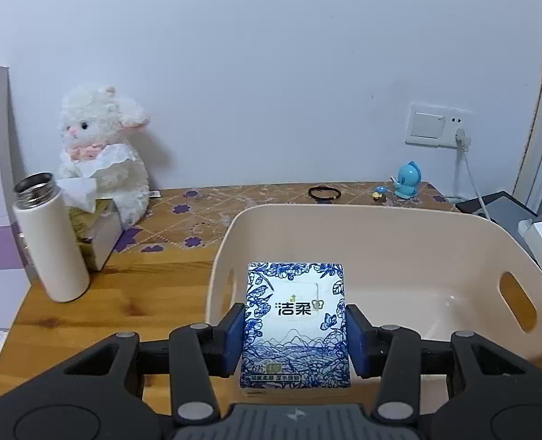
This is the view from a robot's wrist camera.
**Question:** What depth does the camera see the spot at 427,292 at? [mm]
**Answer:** 386 mm

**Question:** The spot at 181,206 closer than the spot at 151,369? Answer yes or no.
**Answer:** No

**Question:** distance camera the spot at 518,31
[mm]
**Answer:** 534 mm

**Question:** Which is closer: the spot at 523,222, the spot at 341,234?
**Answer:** The spot at 341,234

